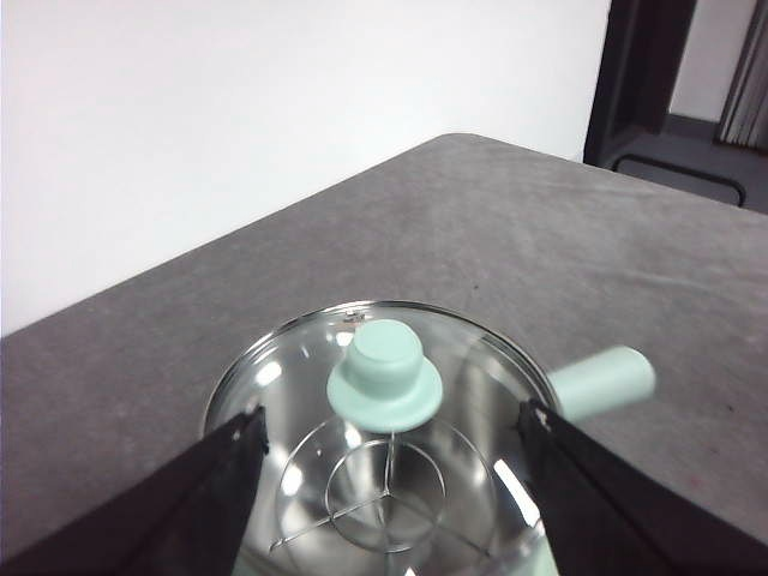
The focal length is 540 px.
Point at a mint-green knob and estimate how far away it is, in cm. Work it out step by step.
Location: (385, 389)
Edges: (346, 354), (437, 410)
Apparent size = √((437 - 346)² + (410 - 354)²) = 107 px
Real size ≈ 4.4 cm
Depth = focal length · real size / apparent size = 540 · 4.4 / 107 = 22.2 cm
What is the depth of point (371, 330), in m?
0.230
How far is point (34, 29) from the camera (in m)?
0.441
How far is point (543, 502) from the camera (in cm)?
10.6
